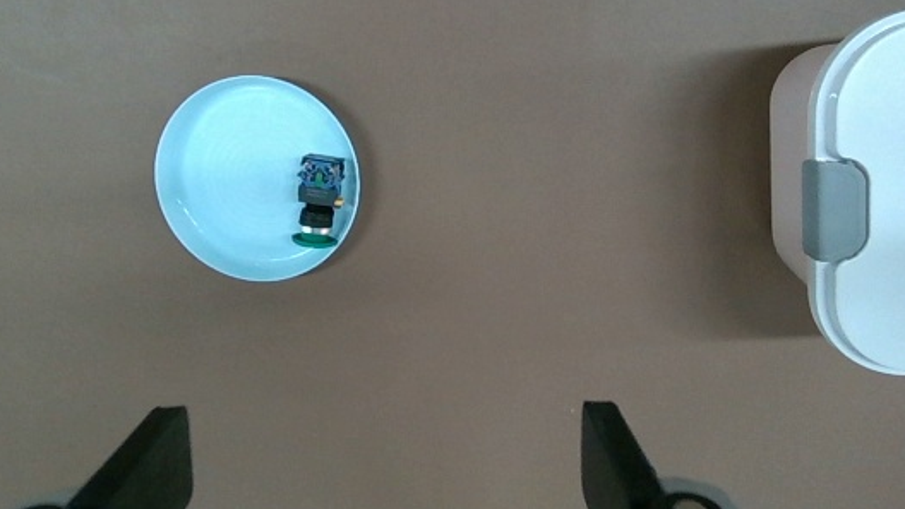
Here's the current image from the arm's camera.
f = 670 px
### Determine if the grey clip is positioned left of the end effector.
no

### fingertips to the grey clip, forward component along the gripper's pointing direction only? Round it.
The grey clip lies ahead of the gripper tips, along the gripper axis, by 25 cm.

